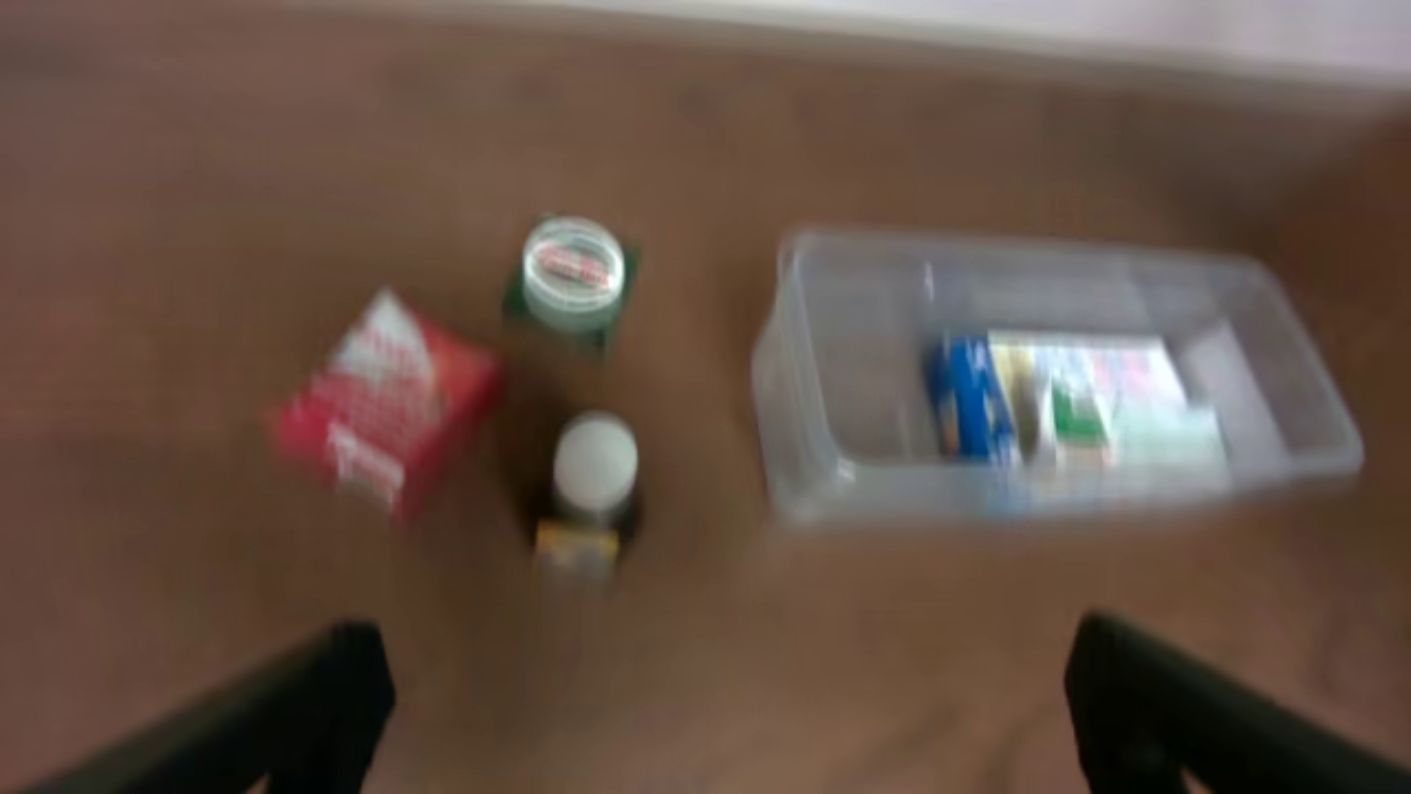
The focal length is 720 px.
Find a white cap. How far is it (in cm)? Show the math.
Pixel: (596, 459)
Opposite edges: (596, 413), (596, 510)
Apparent span = 510 − 413 = 97 px
Real span ≈ 3.6 cm
Depth = focal length × real span ÷ apparent span = 720 × 3.6 ÷ 97 = 26.7 cm
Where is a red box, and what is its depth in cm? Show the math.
Pixel: (384, 415)
Opposite edges: (332, 480), (444, 333)
Apparent span = √((444 − 332)² + (480 − 333)²) = 185 px
Real span ≈ 8.8 cm
Depth = focal length × real span ÷ apparent span = 720 × 8.8 ÷ 185 = 34.2 cm
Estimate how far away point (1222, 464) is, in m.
0.39
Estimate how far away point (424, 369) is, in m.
0.34
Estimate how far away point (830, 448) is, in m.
0.30
